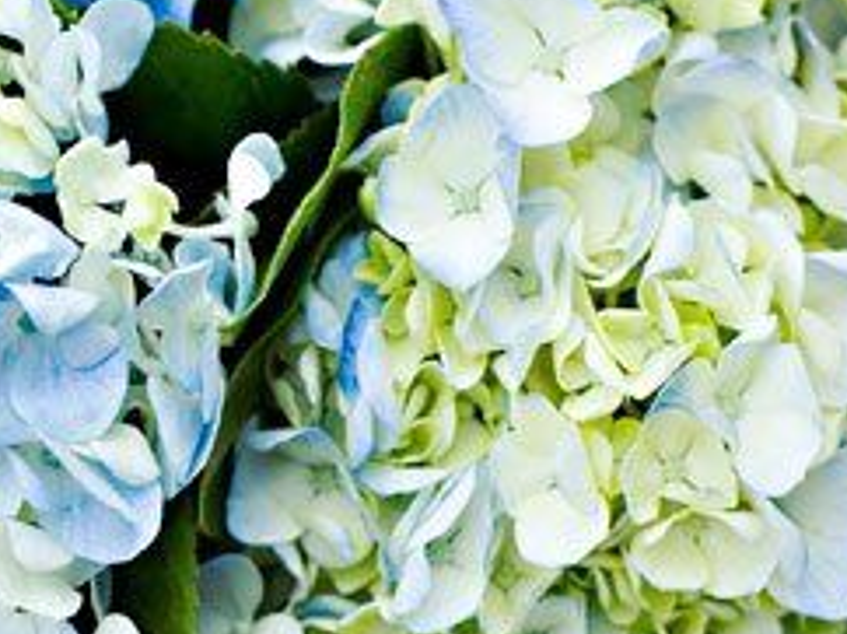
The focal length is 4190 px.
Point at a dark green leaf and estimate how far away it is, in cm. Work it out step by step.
Position in the image: (302, 236)
Edge pixels: (201, 523), (390, 29)
Apparent size = √((390 - 201)² + (523 - 29)²) = 529 px
True size ≈ 7.0 cm
Distance from the camera = focal length × true size / apparent size = 4190 × 7.0 / 529 = 55.4 cm
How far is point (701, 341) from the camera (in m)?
0.539
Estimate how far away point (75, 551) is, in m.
0.529
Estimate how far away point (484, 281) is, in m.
0.535
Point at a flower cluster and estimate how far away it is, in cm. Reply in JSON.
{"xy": [680, 355], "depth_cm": 53.6}
